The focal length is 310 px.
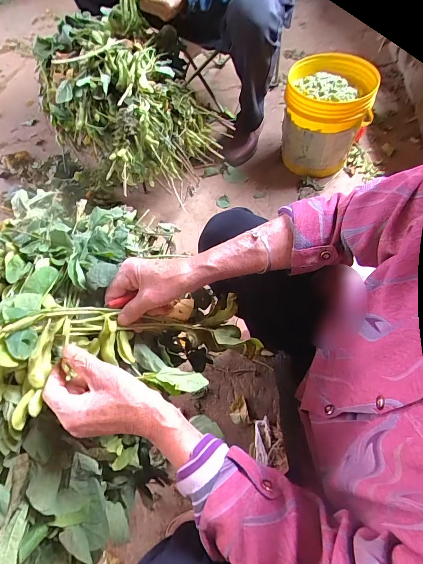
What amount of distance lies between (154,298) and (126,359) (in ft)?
0.280

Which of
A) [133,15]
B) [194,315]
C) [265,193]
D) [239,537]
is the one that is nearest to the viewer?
[239,537]

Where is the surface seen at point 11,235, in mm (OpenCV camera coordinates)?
(-264, -61, 414)

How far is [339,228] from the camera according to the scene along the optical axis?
367mm

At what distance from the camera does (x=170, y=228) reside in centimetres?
49.9

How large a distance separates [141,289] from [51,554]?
0.306 meters

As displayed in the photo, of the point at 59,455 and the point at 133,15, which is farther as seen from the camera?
the point at 133,15

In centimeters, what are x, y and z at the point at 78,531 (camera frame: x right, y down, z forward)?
(-14.3, 26.8, 33.7)

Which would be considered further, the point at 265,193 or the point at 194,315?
the point at 265,193

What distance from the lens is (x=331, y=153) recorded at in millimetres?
937

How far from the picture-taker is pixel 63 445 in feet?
1.089

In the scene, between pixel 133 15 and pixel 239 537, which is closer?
pixel 239 537

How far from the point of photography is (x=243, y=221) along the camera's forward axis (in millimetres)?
458

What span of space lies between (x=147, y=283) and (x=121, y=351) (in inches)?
3.57

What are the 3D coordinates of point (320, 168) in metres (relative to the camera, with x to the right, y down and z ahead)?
(0.341, -0.354, 0.982)

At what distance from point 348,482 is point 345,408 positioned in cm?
6.7

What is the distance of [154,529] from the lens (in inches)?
23.54

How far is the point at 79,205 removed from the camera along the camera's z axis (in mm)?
501

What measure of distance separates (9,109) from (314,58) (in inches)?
45.91

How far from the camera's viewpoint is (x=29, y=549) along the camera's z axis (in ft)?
1.030

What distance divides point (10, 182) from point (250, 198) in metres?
0.808

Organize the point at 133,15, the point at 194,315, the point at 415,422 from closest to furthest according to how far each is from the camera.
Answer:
the point at 415,422 < the point at 194,315 < the point at 133,15

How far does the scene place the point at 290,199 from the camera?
996 millimetres
